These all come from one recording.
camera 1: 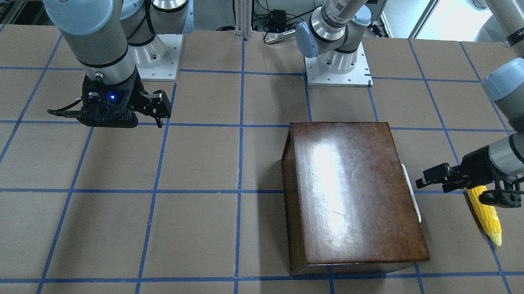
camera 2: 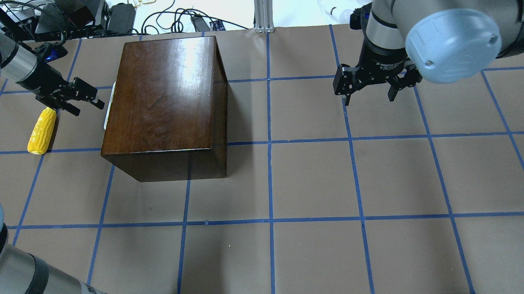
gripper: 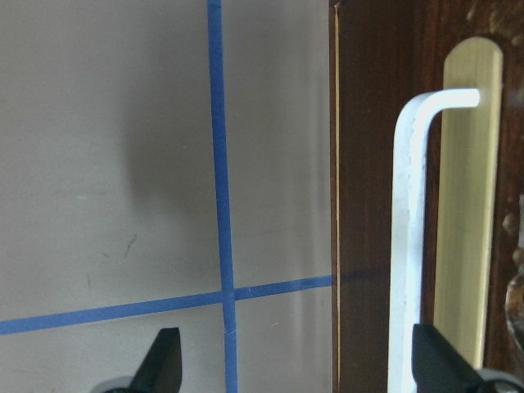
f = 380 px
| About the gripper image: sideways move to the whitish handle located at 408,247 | right 0.048 meters |
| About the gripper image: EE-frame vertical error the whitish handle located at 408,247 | up 0.037 meters |
